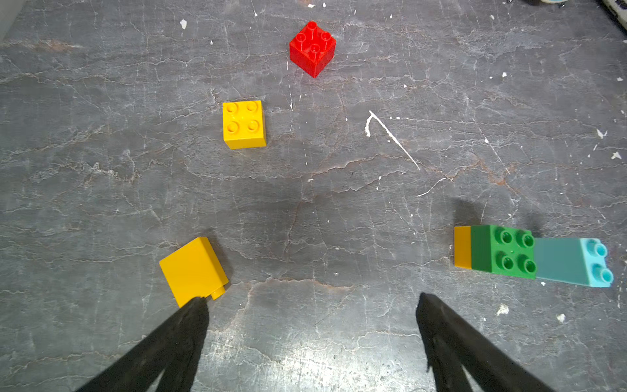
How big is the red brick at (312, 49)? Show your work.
True size ≈ 3.7 cm
Edges: (296, 35), (328, 62)
Size in the image = √((328 − 296)² + (62 − 35)²) = 42 px
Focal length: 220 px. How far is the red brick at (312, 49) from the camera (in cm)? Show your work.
Depth = focal length × true size / size in the image = 220 × 3.7 / 42 = 19.4 cm
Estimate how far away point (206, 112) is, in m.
0.20
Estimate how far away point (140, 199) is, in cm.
18.0
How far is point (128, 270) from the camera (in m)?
0.17
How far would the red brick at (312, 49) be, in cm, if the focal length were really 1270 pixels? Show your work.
Depth = focal length × true size / size in the image = 1270 × 3.7 / 42 = 111.9 cm
